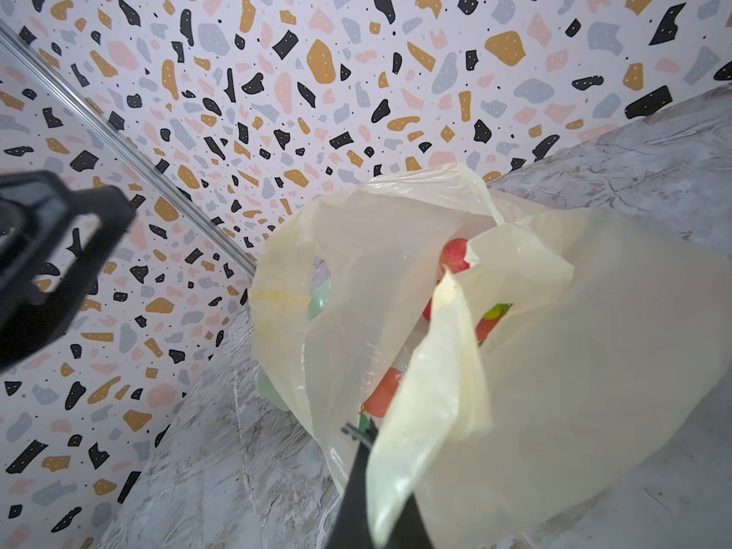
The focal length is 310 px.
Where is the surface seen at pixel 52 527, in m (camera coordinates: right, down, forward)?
(-0.596, 0.450, 0.613)

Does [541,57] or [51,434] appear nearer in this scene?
[541,57]

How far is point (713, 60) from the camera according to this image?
0.415 metres

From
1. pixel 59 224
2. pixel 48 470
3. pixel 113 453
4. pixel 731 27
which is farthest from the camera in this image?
pixel 113 453

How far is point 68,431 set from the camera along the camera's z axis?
654 mm

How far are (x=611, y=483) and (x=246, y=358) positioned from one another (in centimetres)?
67.0

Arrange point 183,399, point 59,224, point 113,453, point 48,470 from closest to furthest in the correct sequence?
point 59,224 → point 48,470 → point 113,453 → point 183,399

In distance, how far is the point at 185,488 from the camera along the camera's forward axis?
55.1 cm

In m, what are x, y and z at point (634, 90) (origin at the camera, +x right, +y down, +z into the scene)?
(0.422, -0.269, 0.462)

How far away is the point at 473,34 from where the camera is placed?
481mm

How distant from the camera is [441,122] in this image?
58.5 cm

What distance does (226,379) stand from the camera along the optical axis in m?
0.714

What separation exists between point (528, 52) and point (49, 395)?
1062 mm

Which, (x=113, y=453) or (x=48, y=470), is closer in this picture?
(x=48, y=470)

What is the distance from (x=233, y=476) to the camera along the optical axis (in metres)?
0.498

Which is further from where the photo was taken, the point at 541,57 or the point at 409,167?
the point at 409,167

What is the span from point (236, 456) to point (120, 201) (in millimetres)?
515

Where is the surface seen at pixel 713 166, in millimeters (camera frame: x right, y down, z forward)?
(418, -121, 350)

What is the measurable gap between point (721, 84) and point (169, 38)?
942 mm

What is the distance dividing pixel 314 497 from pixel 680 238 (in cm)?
50.8

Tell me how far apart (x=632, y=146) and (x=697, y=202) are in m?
0.149

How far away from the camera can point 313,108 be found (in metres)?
0.638

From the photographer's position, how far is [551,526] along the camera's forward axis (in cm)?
24.2
